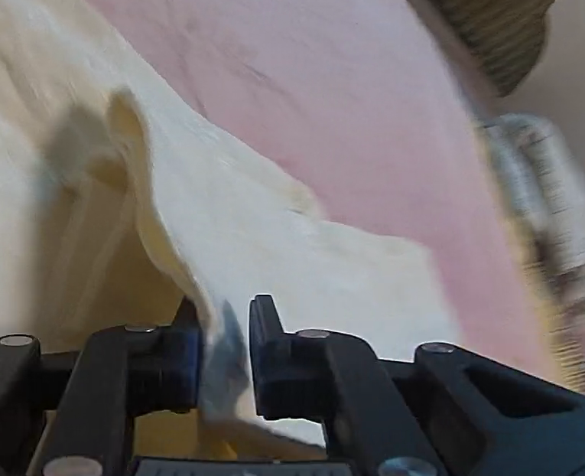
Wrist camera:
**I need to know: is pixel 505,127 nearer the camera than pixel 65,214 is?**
No.

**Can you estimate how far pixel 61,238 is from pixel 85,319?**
Around 2.7 cm.

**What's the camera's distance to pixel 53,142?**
Around 17.0 cm.

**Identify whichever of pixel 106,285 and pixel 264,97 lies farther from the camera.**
Pixel 264,97.

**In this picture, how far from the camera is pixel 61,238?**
Around 15.9 cm.

